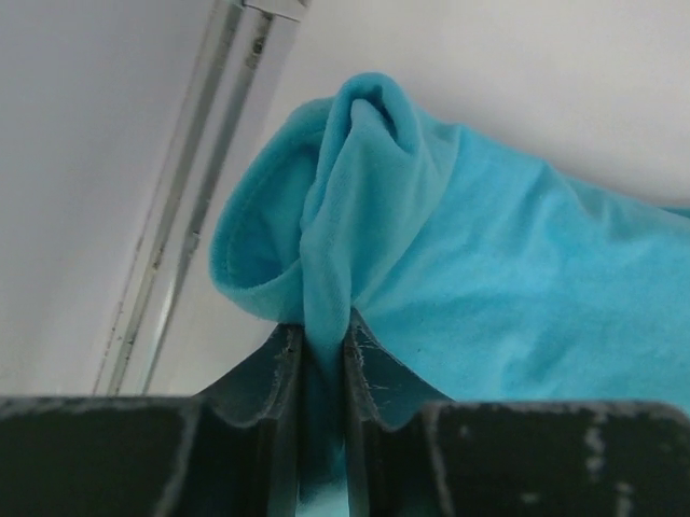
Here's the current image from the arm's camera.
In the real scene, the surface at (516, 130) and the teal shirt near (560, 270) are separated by 6.1 centimeters, point to point.
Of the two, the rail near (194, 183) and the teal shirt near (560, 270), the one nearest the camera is the teal shirt.
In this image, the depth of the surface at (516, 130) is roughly 19.7 centimeters.
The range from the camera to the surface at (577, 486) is 3.1 centimeters.
